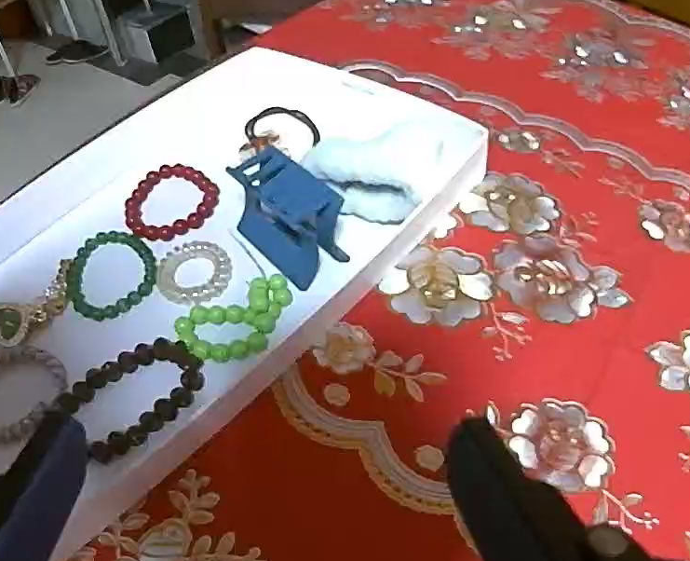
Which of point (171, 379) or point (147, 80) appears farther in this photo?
point (147, 80)

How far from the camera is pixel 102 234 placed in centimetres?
32.5

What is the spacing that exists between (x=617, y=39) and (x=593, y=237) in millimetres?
284

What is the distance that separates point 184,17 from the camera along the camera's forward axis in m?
2.110

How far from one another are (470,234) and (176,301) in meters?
0.165

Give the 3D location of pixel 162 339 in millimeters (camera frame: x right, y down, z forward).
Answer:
(-90, 30, 272)

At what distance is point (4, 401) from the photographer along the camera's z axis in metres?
0.257

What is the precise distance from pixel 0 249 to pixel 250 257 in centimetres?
17.3

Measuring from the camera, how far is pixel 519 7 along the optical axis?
0.515m

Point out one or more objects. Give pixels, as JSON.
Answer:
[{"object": "red bracelet", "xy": [171, 198]}]

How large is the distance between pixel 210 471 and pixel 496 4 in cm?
51.2

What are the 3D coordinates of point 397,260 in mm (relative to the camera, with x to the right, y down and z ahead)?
(28, -10, 300)

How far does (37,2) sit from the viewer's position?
7.970ft

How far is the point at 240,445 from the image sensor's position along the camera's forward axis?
24.2cm

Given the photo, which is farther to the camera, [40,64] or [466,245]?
[40,64]

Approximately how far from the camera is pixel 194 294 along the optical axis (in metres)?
0.292

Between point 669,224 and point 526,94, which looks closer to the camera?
point 669,224

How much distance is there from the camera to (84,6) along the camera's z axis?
215.1 cm
